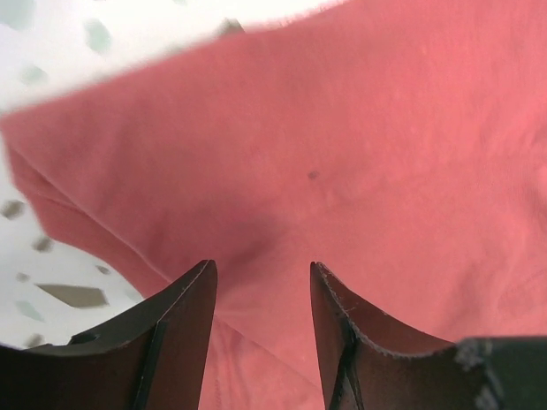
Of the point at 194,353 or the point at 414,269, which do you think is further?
the point at 414,269

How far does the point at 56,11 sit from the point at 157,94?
0.163 feet

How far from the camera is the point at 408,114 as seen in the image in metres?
0.174

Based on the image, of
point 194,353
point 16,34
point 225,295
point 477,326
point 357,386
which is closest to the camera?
point 357,386

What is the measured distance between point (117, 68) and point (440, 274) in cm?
20.8

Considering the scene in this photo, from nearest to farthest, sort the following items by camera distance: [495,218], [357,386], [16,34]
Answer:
[357,386]
[16,34]
[495,218]

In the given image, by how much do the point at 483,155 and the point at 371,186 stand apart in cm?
6.7

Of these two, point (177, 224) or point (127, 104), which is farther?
point (177, 224)

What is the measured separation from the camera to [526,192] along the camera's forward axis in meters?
0.200

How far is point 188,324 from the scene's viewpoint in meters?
0.098

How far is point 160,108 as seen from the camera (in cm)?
14.5

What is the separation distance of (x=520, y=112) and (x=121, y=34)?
0.202 metres

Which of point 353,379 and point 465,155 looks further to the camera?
point 465,155

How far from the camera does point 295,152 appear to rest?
0.166 m

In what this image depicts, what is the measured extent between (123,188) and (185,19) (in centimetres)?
7.7

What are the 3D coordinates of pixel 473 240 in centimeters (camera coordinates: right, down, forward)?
(12.2, 2.2, 20.6)

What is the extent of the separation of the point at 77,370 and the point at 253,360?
0.176 m

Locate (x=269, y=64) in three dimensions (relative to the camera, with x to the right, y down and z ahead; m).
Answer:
(-0.001, -0.062, 0.153)

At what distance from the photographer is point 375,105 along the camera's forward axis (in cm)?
17.0

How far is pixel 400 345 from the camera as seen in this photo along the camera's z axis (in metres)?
0.062

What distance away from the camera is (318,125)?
16.7 centimetres

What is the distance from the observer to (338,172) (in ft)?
0.577

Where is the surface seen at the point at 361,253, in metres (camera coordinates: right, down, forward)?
(0.051, 0.028, 0.195)
